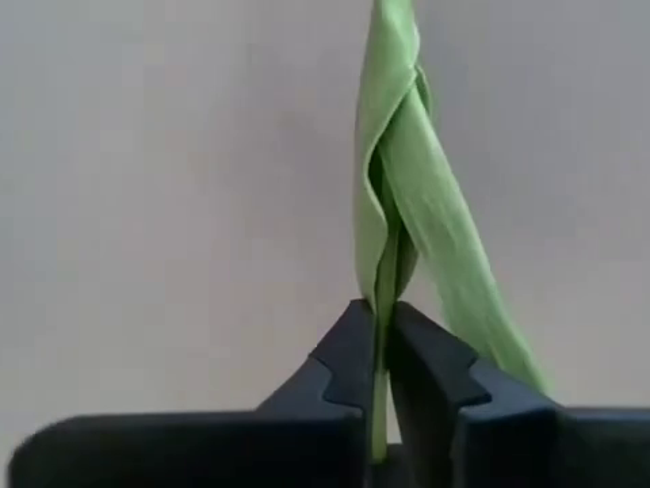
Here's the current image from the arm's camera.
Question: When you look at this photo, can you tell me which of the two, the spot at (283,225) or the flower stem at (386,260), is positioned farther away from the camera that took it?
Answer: spot at (283,225)

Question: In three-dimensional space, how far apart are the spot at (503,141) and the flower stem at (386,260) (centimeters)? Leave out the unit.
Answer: 4.3

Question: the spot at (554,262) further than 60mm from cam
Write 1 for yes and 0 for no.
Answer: 1

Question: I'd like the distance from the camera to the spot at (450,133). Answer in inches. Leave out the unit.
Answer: 4.4

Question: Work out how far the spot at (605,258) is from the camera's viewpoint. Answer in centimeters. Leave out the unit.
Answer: 11.2

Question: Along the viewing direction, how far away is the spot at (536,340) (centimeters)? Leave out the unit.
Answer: 12.5

